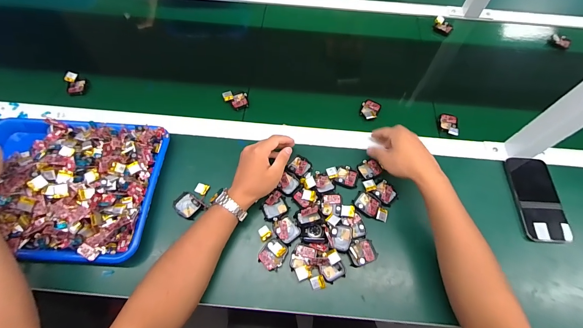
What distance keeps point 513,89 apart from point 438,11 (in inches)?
15.65

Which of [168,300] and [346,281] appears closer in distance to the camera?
[168,300]

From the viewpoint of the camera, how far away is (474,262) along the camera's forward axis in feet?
1.210

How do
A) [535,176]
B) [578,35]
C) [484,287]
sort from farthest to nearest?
1. [578,35]
2. [535,176]
3. [484,287]

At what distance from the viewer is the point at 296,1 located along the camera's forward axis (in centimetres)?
76.9

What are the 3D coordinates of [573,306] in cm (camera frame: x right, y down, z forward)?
(43.0, 21.7, 41.8)

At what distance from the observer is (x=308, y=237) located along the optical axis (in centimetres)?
46.5

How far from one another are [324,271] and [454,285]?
184mm

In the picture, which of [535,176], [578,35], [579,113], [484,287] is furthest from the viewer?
[578,35]

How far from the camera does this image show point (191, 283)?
0.400m

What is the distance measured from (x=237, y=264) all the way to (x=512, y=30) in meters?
0.891

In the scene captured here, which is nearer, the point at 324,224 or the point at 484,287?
the point at 484,287

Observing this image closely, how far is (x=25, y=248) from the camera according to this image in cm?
43.0

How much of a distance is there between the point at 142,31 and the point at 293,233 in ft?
3.695

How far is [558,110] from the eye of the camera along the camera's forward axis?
17.28 inches

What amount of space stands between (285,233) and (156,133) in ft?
0.976

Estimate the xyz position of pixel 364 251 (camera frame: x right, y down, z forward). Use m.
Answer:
(0.118, 0.141, 0.449)

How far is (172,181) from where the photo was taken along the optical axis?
51.5cm

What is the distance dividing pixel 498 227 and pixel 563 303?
140 mm

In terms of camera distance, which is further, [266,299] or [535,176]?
[535,176]

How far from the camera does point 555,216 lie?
18.90 inches

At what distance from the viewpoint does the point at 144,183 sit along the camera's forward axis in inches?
19.16

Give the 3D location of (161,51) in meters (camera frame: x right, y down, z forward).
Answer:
(-0.561, -0.483, 1.229)
